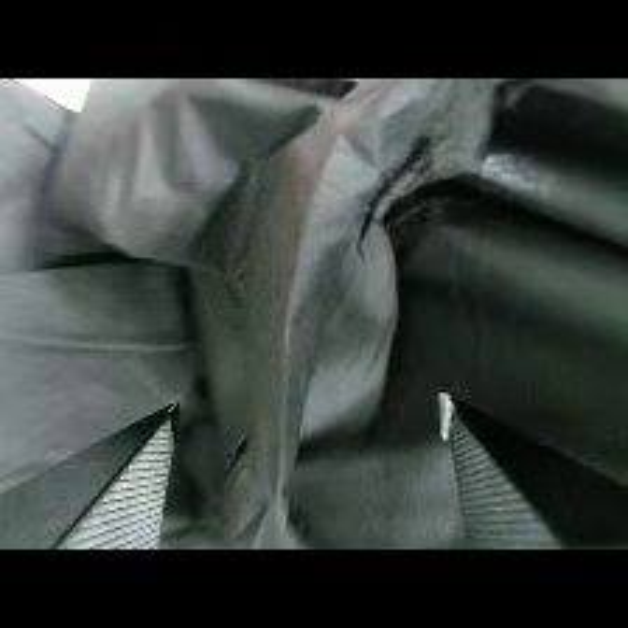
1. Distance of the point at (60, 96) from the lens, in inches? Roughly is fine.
9 in.
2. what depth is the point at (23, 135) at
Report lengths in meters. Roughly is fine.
0.23 m.
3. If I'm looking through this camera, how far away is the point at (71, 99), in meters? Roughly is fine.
0.24 m.
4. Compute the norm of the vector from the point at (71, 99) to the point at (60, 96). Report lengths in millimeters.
4 mm.
